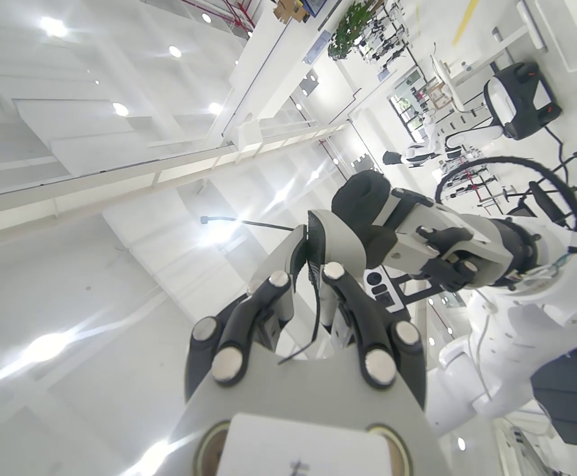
For this image, determine the depth of point (256, 60). Roughly is fine.

About 5.5 meters.

Estimate how far from the lens point (179, 270) is. Roughly is fine.

About 5.4 meters.

3 meters — is point (147, 18) closer than that to the camera?

No.

